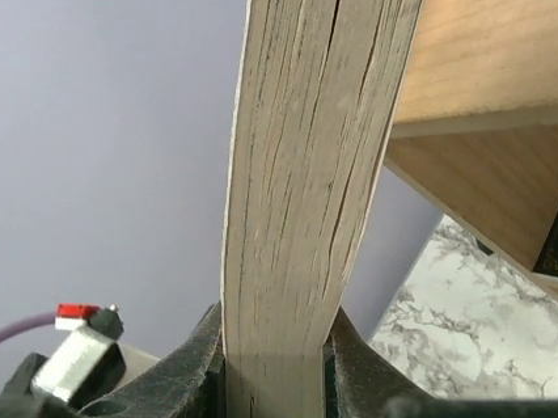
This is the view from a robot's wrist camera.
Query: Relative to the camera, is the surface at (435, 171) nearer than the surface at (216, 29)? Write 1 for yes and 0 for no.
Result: 1
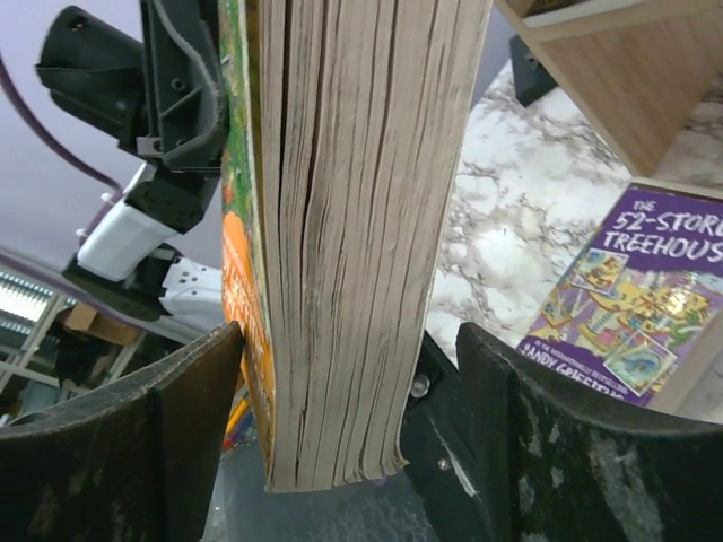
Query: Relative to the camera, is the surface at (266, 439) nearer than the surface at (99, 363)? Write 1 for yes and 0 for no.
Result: 1
